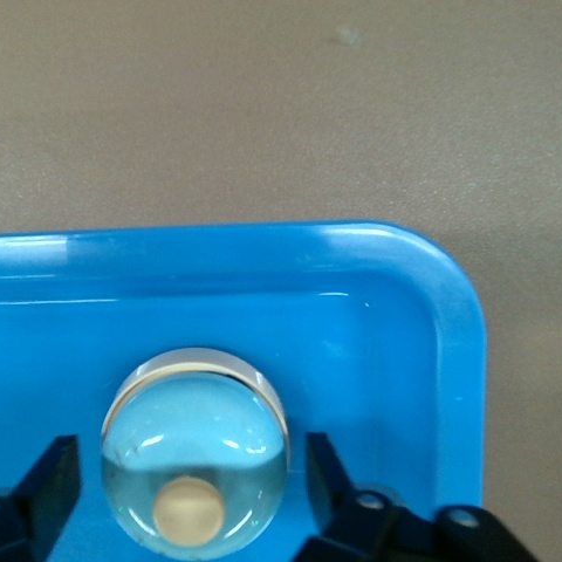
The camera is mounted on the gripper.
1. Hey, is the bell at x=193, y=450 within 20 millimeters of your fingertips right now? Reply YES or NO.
NO
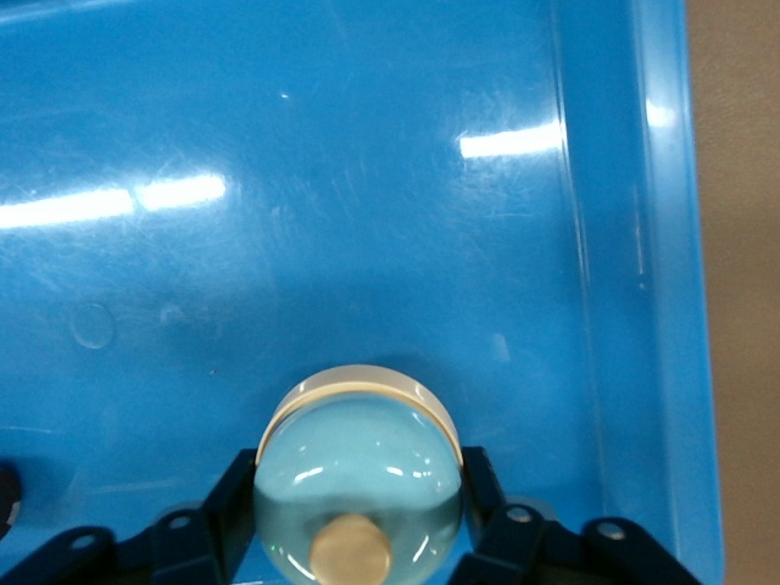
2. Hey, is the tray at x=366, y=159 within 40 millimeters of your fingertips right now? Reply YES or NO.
NO
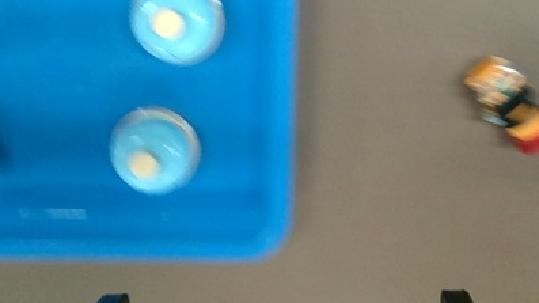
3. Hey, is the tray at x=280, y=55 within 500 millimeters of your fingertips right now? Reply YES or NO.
YES
